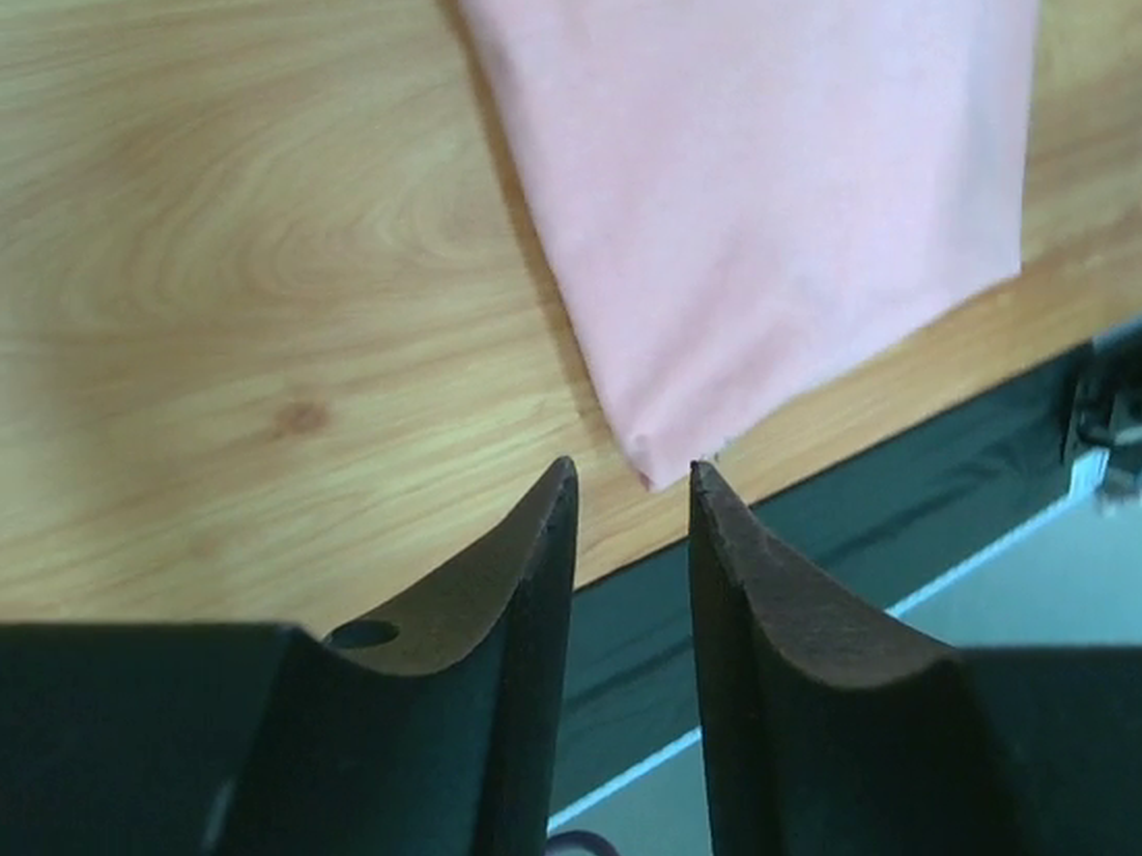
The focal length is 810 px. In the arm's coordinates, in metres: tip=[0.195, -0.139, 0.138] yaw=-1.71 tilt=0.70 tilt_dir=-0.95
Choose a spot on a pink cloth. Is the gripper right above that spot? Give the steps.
Pink cloth: at (759, 71)
Going straight down, the gripper lands at: (413, 289)
Gap right in the image ≈ 0.117 m
Gap up in the image ≈ 0.063 m
Image right, in the arm's axes = (cos(yaw), sin(yaw)) = (cos(-1.71), sin(-1.71)) = (-0.139, -0.990)
Image up, in the arm's axes = (-sin(yaw), cos(yaw)) = (0.990, -0.139)
Move = gap right * image right + gap up * image up = 0.117 * (-0.139, -0.990) + 0.063 * (0.990, -0.139) = (0.046, -0.125) m
New position = tip + move = (0.195, -0.139) + (0.046, -0.125) = (0.241, -0.264) m
Length of the move = sqrt(0.046^2 + (-0.125)^2) = 0.133 m
Lined up (within 0.02 m)? 0.133 >= 0.02, so no
